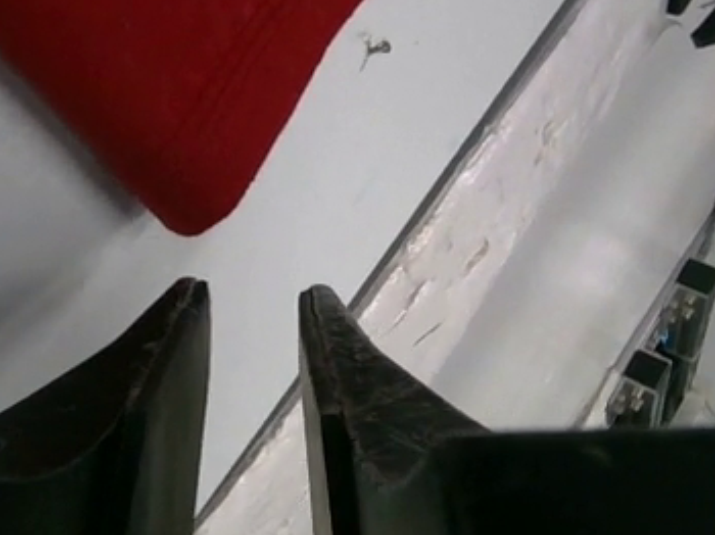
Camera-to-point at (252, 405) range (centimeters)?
~23.4 cm
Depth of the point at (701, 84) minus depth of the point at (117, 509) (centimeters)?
~47.9 cm
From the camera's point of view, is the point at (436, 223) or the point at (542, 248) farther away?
The point at (542, 248)
